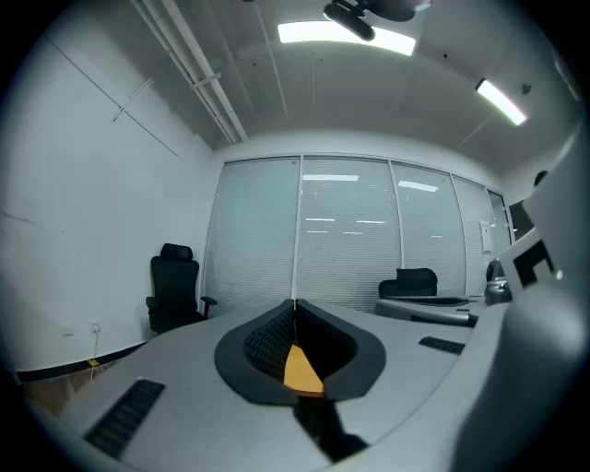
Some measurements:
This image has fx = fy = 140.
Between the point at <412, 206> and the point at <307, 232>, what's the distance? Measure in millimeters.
About 1221 millimeters
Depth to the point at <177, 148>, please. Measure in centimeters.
About 113.2 centimeters
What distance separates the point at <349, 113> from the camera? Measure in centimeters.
About 160.0 centimeters
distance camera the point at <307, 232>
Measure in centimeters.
About 133.3 centimeters
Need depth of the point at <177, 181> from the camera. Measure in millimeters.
About 1202 millimeters
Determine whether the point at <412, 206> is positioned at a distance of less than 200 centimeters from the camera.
Yes
